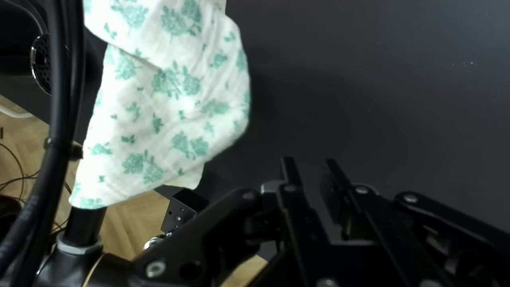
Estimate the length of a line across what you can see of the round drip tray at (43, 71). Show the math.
Real span ≈ 7.8 cm
Opposite edges: (38, 35), (41, 88)
Apparent span = √((41 - 38)² + (88 - 35)²) = 53 px
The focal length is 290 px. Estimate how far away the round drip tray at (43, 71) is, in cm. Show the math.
Distance = focal length × real span / apparent span = 290 × 7.8 / 53 = 42.7 cm
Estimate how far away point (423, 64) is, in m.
0.30
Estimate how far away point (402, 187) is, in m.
0.34
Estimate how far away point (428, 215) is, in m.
0.11
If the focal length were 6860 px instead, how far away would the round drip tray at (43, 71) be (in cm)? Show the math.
Distance = focal length × real span / apparent span = 6860 × 7.8 / 53 = 1009.6 cm
